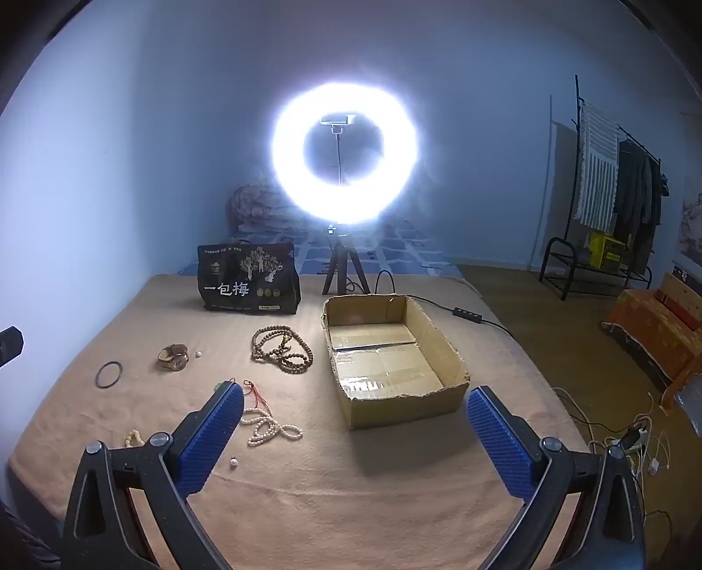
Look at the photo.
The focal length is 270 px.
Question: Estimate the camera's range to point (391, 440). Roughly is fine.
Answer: Along the camera's viewing axis, point (391, 440) is 31 cm out.

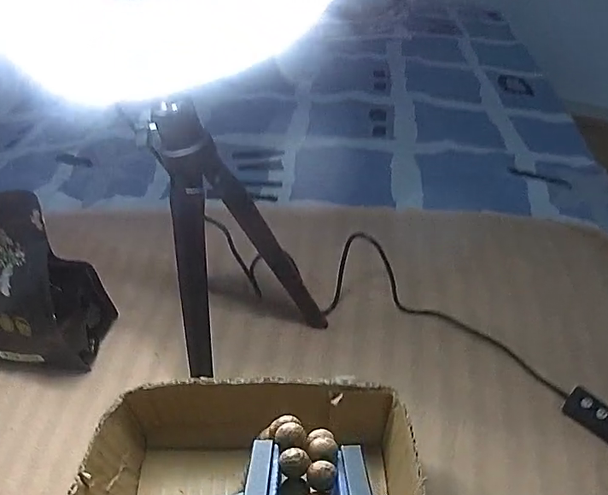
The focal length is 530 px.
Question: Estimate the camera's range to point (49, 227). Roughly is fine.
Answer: Along the camera's viewing axis, point (49, 227) is 54 cm out.

